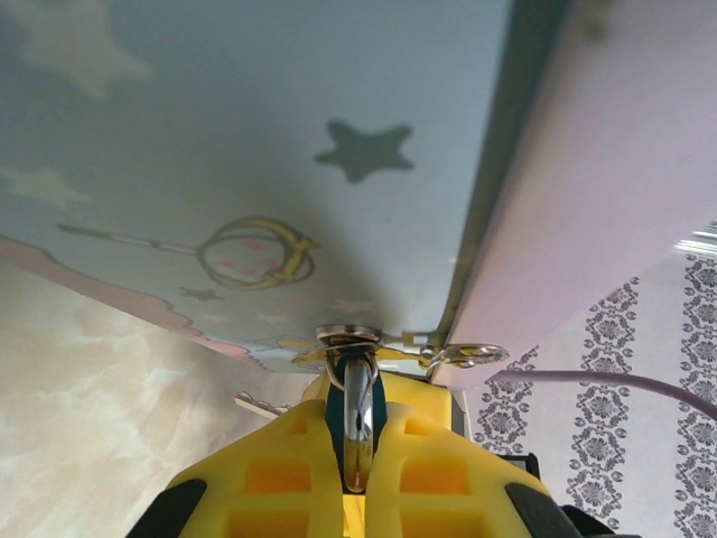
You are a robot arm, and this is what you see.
Estimate the distance that separates the small padlock at column 357, row 392 and the surface at column 68, row 322. In centimeters, please. Digits only. Answer: 7.3
What distance separates the surface at column 183, row 485 from the camera in centimeters? Digits only. Answer: 6.2
Where along the depth axis is the surface at column 568, row 419, counting from the camera in centimeters? Digits only. Answer: 64.1
The small padlock at column 357, row 392 is how far from the camera in centimeters? Digits only. Answer: 7.4
How far away from the viewer does the surface at column 594, row 504 sit in centimeters? Digits only. Answer: 59.9
nearer the camera? the surface at column 38, row 317 or the surface at column 219, row 408 Answer: surface at column 38, row 317
the depth at the surface at column 68, row 322 in centimeters? Digits only. Answer: 10.2
